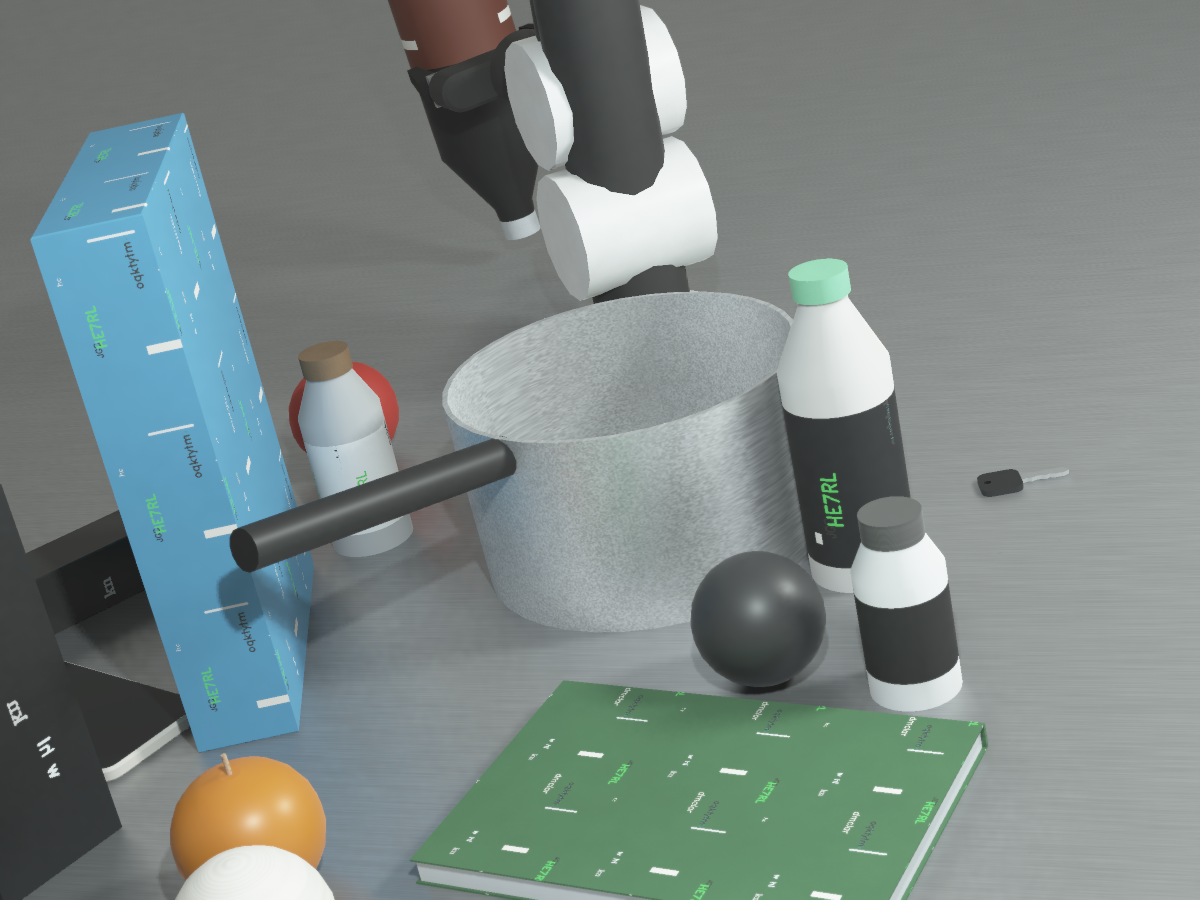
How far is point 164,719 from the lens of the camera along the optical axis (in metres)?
1.079

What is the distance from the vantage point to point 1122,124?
5.545ft

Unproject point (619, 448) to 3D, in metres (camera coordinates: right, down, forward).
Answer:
(0.010, -0.001, 1.034)

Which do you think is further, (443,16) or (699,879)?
(443,16)

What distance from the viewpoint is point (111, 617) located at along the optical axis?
1.221 metres

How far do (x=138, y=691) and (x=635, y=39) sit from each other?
0.514 m

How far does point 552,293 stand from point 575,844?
754 millimetres

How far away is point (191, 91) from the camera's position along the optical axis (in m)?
2.511

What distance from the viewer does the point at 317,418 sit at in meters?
1.196

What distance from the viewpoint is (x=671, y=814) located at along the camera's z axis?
0.901 meters

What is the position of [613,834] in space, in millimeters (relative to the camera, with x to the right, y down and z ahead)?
(6, 169, 896)

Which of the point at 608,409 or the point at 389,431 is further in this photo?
the point at 389,431

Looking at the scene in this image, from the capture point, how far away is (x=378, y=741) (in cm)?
103.2

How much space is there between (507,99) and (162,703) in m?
0.556

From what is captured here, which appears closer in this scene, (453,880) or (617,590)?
(453,880)

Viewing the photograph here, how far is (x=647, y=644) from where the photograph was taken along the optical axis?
1068 mm

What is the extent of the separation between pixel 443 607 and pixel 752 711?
248 mm
